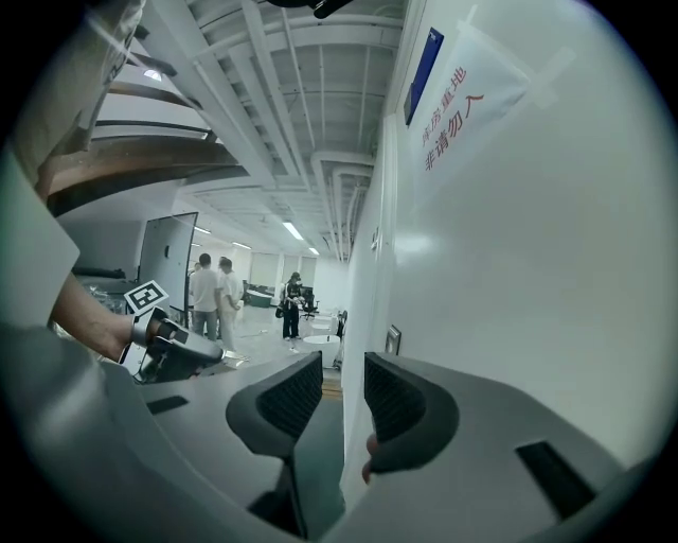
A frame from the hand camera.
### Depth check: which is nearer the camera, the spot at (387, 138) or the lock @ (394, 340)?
The lock @ (394, 340) is in front.

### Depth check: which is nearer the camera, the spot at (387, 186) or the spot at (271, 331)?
The spot at (387, 186) is in front.

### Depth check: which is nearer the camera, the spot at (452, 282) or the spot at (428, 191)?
The spot at (452, 282) is in front.

